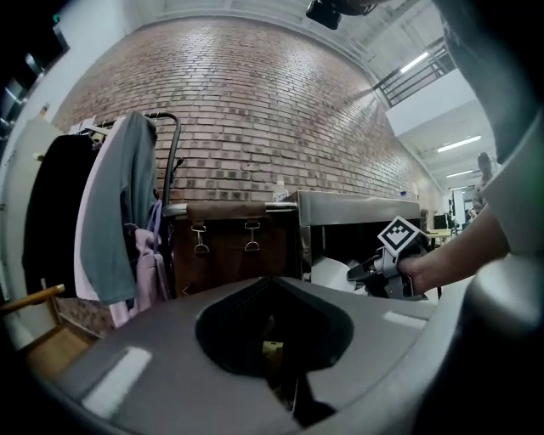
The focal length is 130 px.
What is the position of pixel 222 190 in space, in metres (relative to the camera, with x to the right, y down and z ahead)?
(-0.263, -0.131, 0.648)

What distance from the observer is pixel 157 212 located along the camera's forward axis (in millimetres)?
348

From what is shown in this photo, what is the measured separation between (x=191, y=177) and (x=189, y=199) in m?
0.120

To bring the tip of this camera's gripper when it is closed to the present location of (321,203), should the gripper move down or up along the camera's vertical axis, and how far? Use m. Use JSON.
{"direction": "up", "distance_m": 0.080}

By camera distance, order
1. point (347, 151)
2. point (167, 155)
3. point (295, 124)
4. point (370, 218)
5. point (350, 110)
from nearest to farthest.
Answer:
1. point (370, 218)
2. point (167, 155)
3. point (295, 124)
4. point (347, 151)
5. point (350, 110)

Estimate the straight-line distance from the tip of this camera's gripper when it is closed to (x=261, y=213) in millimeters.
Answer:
150

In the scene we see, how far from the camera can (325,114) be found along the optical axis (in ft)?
3.188

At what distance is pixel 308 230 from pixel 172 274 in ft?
1.486

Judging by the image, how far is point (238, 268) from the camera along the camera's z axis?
9.88 inches

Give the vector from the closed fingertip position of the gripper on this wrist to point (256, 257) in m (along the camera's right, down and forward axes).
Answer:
(-0.041, 0.036, 0.151)

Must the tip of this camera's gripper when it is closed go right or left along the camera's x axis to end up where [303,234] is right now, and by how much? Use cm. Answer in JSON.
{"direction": "right", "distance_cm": 5.7}

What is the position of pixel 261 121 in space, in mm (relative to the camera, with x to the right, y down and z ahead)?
(-72, -640, 753)

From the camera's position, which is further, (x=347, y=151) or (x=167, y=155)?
(x=347, y=151)

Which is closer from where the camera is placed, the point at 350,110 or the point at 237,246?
the point at 237,246

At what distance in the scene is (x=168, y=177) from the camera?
380 millimetres

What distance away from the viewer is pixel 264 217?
248mm

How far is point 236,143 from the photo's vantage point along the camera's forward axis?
690mm

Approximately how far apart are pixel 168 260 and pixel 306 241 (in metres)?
0.442

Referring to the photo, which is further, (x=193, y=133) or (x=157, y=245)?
(x=193, y=133)

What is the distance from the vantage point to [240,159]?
2.269ft

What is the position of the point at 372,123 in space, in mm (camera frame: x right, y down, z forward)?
(1418, -1298, 1296)

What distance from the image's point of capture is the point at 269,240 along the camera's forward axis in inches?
10.68

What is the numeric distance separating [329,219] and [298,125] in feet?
2.972

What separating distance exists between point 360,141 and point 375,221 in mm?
1308

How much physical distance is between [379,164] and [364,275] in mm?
1578

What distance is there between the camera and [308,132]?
0.870m

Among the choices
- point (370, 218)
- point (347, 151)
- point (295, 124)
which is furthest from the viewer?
point (347, 151)
